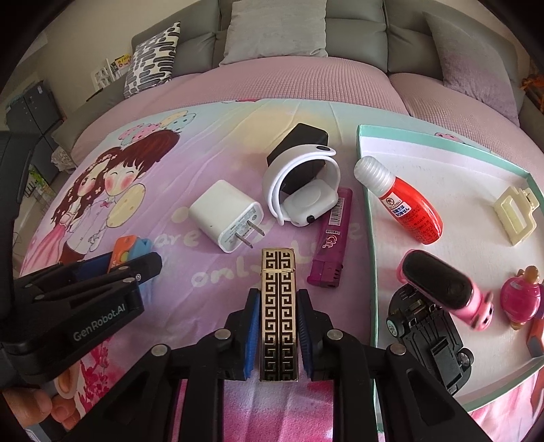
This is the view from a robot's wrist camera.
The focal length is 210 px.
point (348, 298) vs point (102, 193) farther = point (102, 193)
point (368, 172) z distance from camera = 0.113 meters
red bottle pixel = (405, 201)
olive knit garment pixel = olive knit garment not found
